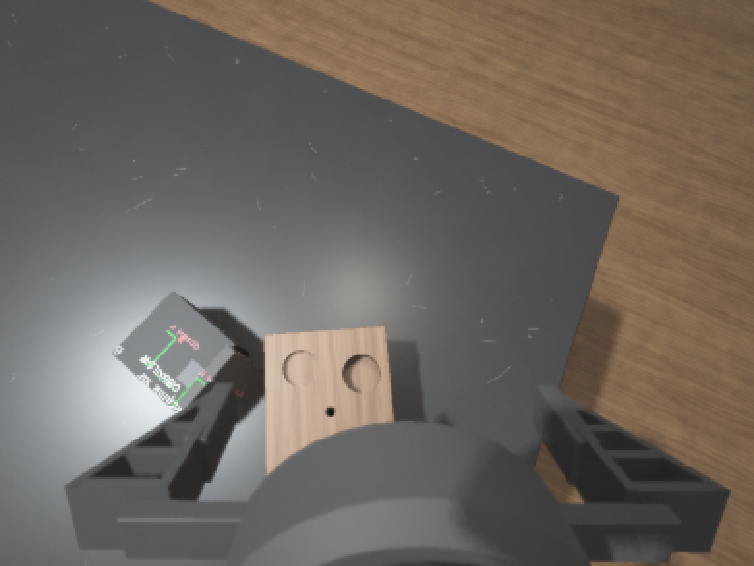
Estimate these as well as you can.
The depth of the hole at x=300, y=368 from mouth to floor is 0.5cm.
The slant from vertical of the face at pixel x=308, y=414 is 90 degrees.
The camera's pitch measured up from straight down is 16 degrees.
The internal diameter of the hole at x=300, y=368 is 2.8cm.
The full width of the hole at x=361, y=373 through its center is 2.9cm.
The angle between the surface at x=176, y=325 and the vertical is 90 degrees.
